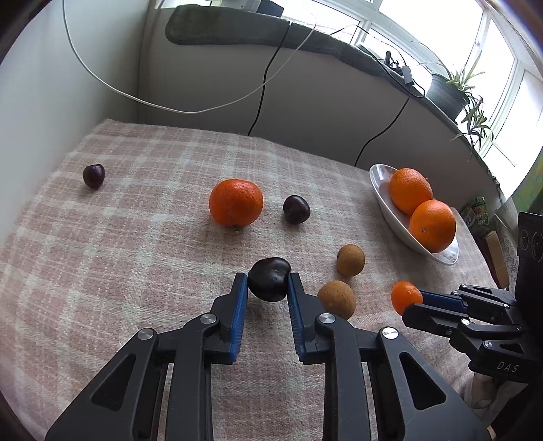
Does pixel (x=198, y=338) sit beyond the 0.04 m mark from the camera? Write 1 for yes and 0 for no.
1

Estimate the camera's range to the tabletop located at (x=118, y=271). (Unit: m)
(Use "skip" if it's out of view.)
The estimated depth of the tabletop located at (x=118, y=271) from the camera is 0.110 m.

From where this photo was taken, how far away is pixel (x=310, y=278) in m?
Judging by eye, pixel (x=310, y=278) is 0.155 m from the camera.

